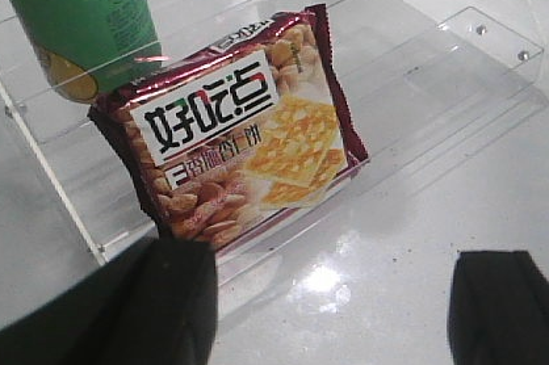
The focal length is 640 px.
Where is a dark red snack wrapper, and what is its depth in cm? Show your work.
Position in the image: (237, 137)
Edges: (136, 186), (341, 88)
Span in pixels = √((341 - 136)² + (186 - 88)²) = 227 px
Real span ≈ 13.5 cm
Depth = focal length · real span / span in pixels = 640 · 13.5 / 227 = 38.1 cm
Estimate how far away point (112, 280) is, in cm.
9.7
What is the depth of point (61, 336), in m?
0.082
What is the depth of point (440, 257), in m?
0.404
